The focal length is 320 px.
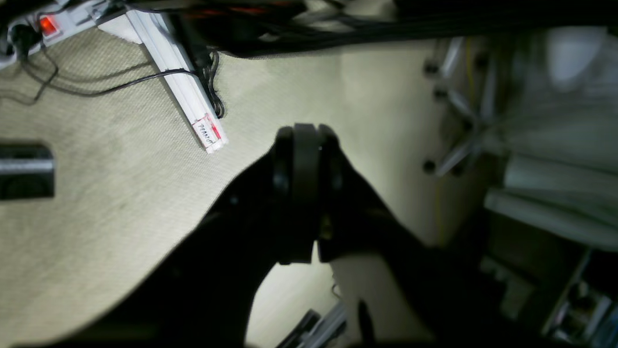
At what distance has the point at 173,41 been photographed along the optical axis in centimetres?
53.3

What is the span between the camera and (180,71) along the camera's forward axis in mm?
555

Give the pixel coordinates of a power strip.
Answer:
(46, 23)

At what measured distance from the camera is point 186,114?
0.585m

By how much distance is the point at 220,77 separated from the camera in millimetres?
605

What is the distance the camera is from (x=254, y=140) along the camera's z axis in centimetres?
69.7

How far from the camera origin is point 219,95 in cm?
61.5
